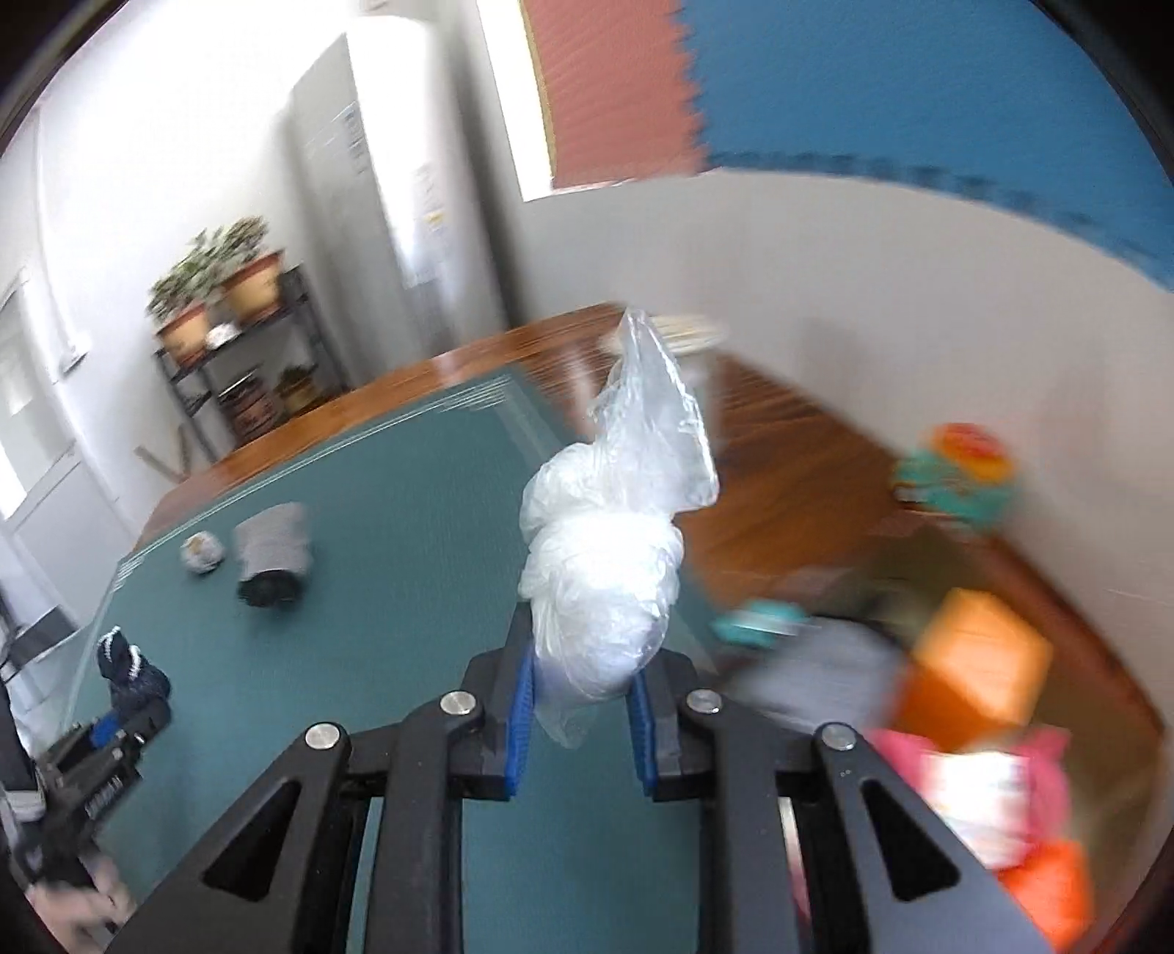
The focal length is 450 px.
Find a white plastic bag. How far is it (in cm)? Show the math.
Location: (601, 505)
Edge pixels: (523, 499), (681, 558)
Size in the image = √((681 - 523)² + (558 - 499)²) = 169 px
Real size ≈ 4.6 cm
Distance = focal length × real size / size in the image = 450 × 4.6 / 169 = 12.2 cm
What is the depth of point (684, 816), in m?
0.16
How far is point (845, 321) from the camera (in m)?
0.32
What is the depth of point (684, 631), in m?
0.23
